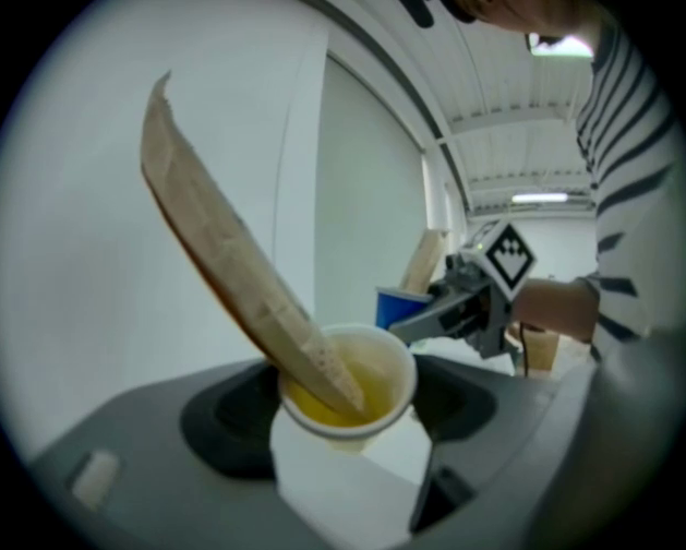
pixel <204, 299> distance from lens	0.222 meters.
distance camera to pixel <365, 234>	0.765 meters.
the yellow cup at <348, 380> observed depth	0.082 meters.
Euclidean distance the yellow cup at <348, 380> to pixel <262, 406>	0.050 meters.
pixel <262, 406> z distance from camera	0.070 meters.
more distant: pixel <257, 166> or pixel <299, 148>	Pixel <299, 148>.
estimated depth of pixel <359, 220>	0.732 meters.
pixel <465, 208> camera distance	3.193 meters.
